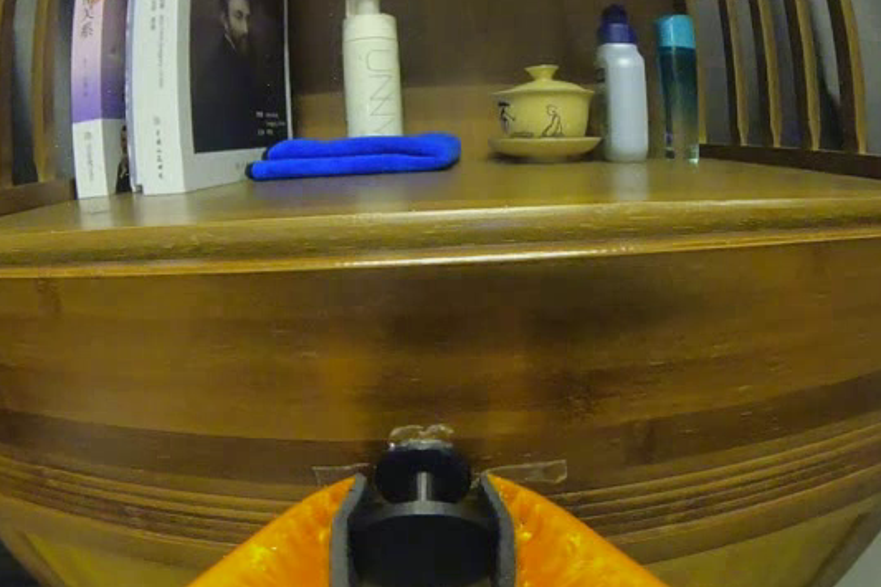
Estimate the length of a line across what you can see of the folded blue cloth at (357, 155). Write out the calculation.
Real size ≈ 14.0 cm
Edges: (258, 161), (461, 149)
Apparent size = √((461 − 258)² + (161 − 149)²) = 203 px
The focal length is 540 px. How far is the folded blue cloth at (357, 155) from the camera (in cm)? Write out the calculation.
Distance = focal length × real size ÷ apparent size = 540 × 14.0 ÷ 203 = 37.2 cm
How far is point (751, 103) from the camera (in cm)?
35.7
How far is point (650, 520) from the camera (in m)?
0.157
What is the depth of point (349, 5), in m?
0.380
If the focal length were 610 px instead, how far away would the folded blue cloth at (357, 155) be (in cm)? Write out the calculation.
Distance = focal length × real size ÷ apparent size = 610 × 14.0 ÷ 203 = 42.1 cm
